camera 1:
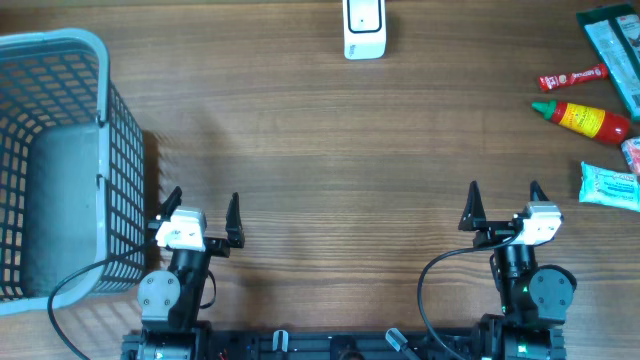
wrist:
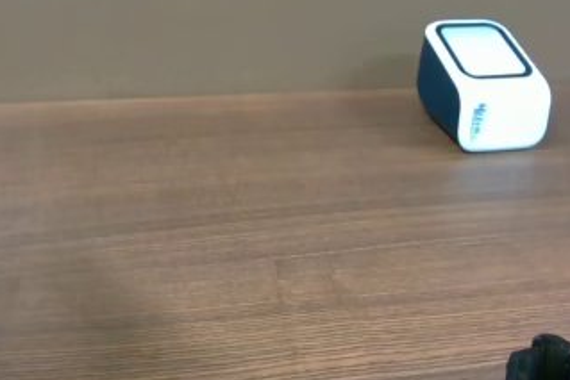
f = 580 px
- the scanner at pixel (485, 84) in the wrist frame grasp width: 119 mm
